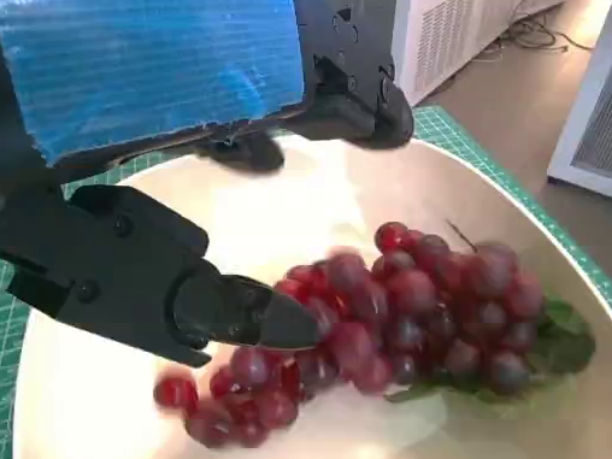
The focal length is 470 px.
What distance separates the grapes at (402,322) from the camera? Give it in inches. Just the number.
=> 8.0
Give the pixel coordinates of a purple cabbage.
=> Not in this picture
